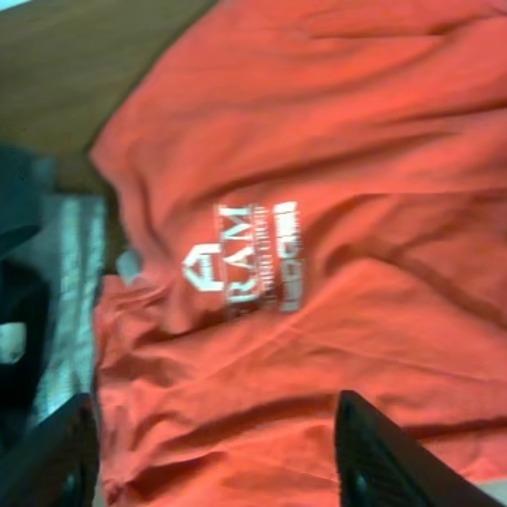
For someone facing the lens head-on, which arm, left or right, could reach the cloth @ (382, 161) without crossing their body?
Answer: Left.
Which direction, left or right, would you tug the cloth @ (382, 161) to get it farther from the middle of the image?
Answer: Right.
